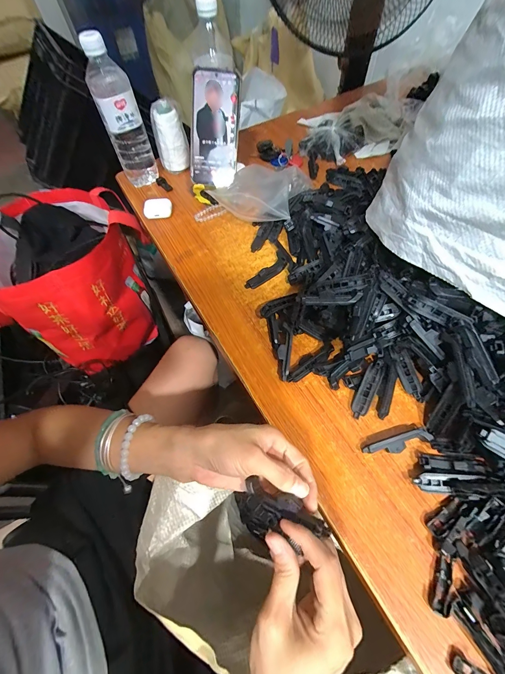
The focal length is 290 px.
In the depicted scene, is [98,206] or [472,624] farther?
[98,206]

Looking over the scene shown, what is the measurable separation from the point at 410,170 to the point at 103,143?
80.3cm

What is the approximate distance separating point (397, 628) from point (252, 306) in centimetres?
36.2

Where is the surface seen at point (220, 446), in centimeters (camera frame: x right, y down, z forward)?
(-2.7, 9.1, 24.0)

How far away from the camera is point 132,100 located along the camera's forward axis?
0.47 meters

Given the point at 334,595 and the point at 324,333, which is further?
the point at 324,333

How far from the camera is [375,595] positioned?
253mm

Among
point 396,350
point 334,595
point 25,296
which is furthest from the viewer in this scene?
point 25,296

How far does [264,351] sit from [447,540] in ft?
0.86

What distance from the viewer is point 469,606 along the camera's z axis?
240 millimetres

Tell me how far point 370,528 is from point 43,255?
0.71m

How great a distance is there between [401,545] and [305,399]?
0.16m

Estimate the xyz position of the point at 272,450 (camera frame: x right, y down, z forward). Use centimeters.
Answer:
(1.8, 10.3, 25.9)

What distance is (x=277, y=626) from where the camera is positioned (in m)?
0.19

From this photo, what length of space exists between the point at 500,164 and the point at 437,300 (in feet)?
0.42

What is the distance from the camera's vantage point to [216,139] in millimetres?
490

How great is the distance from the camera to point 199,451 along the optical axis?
0.799ft

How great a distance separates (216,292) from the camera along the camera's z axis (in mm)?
435

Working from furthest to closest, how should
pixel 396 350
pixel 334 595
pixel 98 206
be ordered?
pixel 98 206
pixel 396 350
pixel 334 595

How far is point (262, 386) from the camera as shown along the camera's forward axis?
0.36 metres

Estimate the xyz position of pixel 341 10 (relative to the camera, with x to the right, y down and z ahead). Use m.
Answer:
(0.218, -0.797, 0.698)

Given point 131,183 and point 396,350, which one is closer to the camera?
point 396,350

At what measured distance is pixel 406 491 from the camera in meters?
0.29
